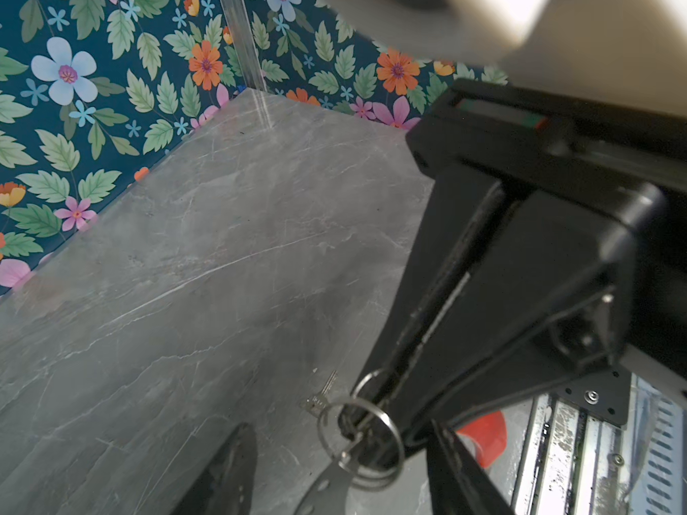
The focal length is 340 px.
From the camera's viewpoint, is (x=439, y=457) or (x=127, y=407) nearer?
(x=439, y=457)

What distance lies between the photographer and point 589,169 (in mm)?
73

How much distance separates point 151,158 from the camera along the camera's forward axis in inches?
26.49

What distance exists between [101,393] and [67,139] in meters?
0.388

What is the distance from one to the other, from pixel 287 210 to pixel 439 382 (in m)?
0.499

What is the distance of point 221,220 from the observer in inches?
22.03

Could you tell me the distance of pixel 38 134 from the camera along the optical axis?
510mm

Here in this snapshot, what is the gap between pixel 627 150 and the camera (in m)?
0.074

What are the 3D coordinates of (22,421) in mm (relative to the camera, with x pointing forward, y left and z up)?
(411, 384, -183)

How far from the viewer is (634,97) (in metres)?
0.068

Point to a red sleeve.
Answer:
[488, 437]

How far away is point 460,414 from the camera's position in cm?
9.8

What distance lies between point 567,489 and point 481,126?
376 millimetres

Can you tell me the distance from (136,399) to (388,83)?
0.644 meters

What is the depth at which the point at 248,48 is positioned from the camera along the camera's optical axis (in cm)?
76.1

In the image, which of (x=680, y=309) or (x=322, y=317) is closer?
(x=680, y=309)

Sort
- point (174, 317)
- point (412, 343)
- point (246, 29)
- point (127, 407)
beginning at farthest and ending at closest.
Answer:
point (246, 29) → point (174, 317) → point (127, 407) → point (412, 343)

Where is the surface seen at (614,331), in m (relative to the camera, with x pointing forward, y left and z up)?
(0.086, -0.068, -0.017)
